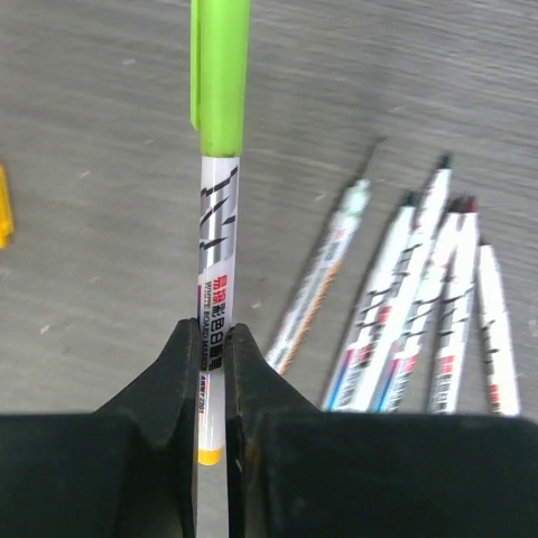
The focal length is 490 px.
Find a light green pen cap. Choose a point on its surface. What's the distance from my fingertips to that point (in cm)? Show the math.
Where the fingertips would meet: at (211, 334), depth ≈ 14.9 cm
Light green pen cap: at (222, 61), depth ≈ 11.5 cm
Ahead = object depth - fingertip depth = 11.5 - 14.9 = -3.4 cm
Right of the fingertips ≈ 0.3 cm
Down from the fingertips ≈ -6.9 cm
Straight-line distance = √(ahead² + right² + down²) = √((-3.4)² + 0.3² + (-6.9)²) = 7.7 cm
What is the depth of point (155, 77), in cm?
21.1
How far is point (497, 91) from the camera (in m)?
0.196
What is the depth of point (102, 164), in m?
0.220
